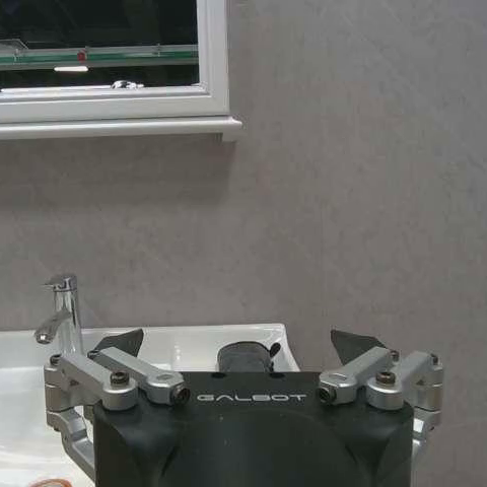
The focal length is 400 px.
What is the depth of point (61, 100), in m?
0.653
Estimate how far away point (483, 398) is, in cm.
82.9
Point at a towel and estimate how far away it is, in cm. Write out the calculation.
Location: (244, 355)
Opposite edges: (217, 357), (273, 357)
Span in pixels = 273 - 217 = 56 px
Actual span ~ 9.9 cm
Depth = focal length * actual span / span in pixels = 400 * 9.9 / 56 = 70.7 cm
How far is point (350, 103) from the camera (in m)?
0.773
